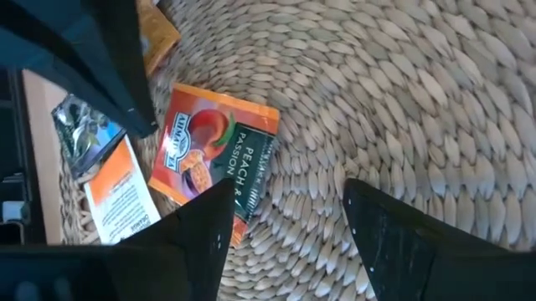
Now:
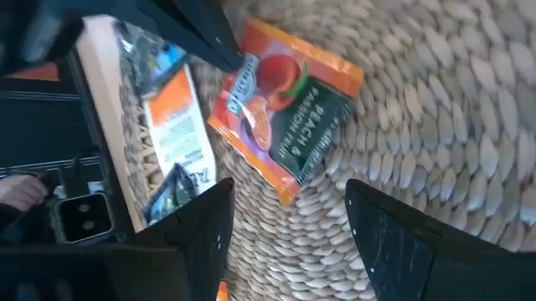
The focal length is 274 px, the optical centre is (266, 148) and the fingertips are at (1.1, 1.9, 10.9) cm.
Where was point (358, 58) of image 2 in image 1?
[276, 96]
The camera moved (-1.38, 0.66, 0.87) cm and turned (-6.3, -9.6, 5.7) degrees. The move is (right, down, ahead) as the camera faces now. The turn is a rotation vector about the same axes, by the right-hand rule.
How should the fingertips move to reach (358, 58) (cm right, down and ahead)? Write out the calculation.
Same point in image 1: (276, 96)
Lens distortion: small
Without the rotation = (276, 96) rotated by (6.3, 9.6, -5.7) degrees = (317, 60)
Disparity in x = 317 - 358 = -41 px
Pixels from centre = 317 - 266 = 51 px
Depth = (focal length * move right - pixels from centre * move ahead) / disparity = (274 * (-1.38) - 51 * 0.87) / (-41) = (-378.12 - 44.37) / (-41) = -422.49 / (-41) = 10.3 cm
Right of the camera = (x - centre x) * depth / focal length = (358 - 266) * 10.3 / 274 = 3.5 cm
Down from the camera = (y - centre y) * depth / focal length = (58 - 148) * 10.3 / 274 = -3.4 cm
From the fingertips = (right, down, depth) - fingertips = (3.5, -3.4, 10.3) - (1.1, 1.9, 10.9) = (2.4, -5.3, -0.6) cm
Would the fingertips close on that exact spot? no
